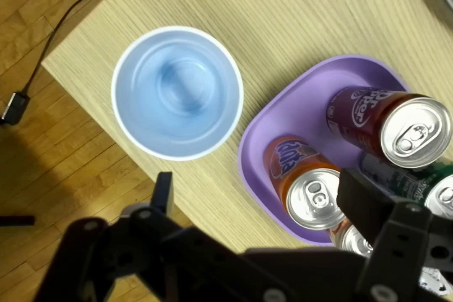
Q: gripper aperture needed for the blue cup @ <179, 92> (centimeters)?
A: 9.2 centimeters.
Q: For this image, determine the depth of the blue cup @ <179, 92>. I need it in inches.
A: 12.9 inches.
